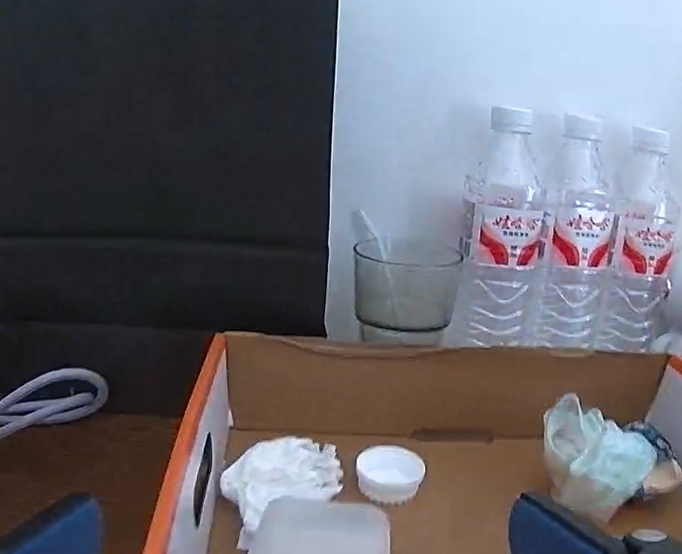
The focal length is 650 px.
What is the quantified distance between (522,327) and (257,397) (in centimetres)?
23.1

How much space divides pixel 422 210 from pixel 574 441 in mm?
254

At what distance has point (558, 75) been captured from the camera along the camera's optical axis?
0.51 metres

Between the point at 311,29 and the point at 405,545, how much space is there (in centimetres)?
31.2

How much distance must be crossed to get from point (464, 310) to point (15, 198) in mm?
355

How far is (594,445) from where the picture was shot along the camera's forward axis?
346 mm

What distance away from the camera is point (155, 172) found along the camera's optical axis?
1.360 ft

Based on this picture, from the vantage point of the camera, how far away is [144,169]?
16.30 inches

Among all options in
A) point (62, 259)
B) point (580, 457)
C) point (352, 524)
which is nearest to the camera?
point (352, 524)

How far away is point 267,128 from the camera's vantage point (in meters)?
0.41

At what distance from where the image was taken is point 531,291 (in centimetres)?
51.3

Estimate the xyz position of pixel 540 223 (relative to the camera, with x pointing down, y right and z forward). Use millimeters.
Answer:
(-44, 158, 498)

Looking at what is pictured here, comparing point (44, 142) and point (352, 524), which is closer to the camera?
point (352, 524)

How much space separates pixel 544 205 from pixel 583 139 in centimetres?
6.6

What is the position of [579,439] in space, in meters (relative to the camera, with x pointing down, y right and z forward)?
(0.092, 0.140, 0.352)

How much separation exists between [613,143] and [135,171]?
384 millimetres

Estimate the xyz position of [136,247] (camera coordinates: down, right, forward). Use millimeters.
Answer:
(-22, -139, 428)

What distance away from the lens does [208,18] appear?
38.9 centimetres

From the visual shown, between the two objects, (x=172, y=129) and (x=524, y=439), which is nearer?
(x=172, y=129)

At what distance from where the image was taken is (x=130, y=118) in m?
0.41

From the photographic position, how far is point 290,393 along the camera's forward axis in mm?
434

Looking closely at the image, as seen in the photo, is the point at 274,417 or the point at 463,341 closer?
the point at 274,417

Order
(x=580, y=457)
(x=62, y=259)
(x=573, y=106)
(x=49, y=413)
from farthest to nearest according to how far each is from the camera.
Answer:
(x=573, y=106), (x=62, y=259), (x=49, y=413), (x=580, y=457)
